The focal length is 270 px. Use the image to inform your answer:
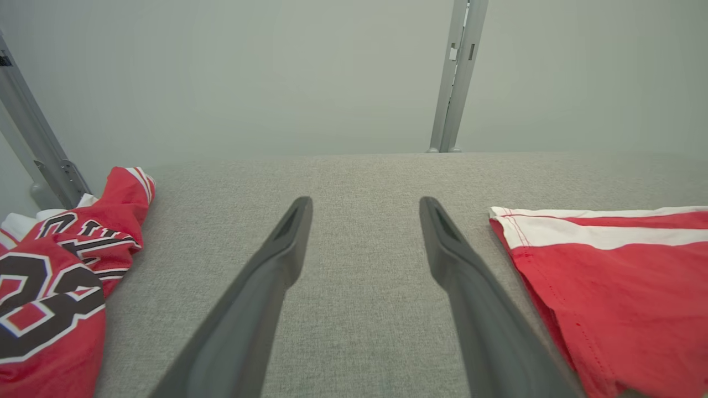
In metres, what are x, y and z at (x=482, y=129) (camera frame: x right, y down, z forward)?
(0.346, -0.168, 0.727)

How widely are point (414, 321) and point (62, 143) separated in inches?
36.95

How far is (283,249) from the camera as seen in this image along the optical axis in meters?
0.078

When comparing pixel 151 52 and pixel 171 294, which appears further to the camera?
pixel 151 52

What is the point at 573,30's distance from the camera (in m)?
0.601

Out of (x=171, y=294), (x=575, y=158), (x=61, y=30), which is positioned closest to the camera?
(x=171, y=294)

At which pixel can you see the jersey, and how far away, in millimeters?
(55,266), 176 millimeters

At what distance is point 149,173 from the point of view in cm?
38.2

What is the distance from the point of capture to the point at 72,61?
558 millimetres

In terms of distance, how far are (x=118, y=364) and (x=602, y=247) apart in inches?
14.65

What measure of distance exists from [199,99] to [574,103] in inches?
37.44

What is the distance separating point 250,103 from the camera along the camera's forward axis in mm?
642

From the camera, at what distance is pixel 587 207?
0.986ft

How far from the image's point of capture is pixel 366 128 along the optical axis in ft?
2.295

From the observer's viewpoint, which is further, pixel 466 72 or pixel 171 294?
pixel 466 72

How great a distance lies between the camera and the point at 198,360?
1.99 inches

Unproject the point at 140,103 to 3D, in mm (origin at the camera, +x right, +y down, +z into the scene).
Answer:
(-505, -209, 620)

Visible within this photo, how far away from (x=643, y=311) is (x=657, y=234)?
11.0cm
